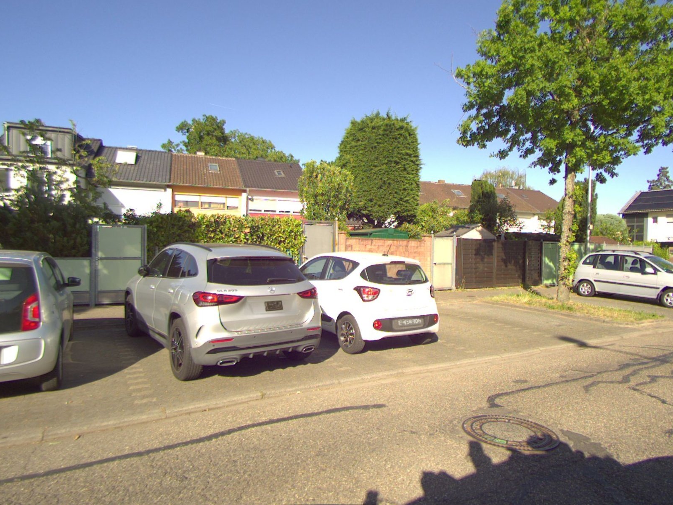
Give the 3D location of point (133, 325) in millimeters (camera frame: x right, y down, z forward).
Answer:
(-3395, 1178, 6880)

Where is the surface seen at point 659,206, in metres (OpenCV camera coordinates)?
(37.57, -5.11, 48.63)

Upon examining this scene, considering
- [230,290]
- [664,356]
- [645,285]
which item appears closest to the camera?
[230,290]

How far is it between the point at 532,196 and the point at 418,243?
37.9m

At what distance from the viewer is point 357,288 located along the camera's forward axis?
6209 mm

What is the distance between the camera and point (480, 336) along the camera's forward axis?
25.7ft

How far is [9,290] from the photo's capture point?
4.20 m

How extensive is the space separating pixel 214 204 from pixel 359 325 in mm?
25428

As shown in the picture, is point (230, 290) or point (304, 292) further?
point (304, 292)

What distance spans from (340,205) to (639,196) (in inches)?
2049

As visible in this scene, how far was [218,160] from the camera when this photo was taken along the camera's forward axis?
1274 inches

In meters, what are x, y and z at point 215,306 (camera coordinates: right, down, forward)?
(-1.35, 0.58, 4.58)

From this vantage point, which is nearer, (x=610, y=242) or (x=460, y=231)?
(x=460, y=231)

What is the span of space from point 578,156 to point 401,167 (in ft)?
34.8

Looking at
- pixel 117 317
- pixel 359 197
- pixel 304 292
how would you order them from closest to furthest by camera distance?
pixel 304 292, pixel 117 317, pixel 359 197

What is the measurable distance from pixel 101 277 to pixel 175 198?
2030 centimetres

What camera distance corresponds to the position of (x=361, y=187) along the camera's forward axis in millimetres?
20841

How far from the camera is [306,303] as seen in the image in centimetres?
526

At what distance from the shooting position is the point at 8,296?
4.09 m

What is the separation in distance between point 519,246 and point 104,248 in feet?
49.1

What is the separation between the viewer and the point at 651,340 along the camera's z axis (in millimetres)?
7932

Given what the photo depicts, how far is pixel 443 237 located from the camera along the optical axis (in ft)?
48.9

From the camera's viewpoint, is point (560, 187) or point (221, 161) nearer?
point (560, 187)
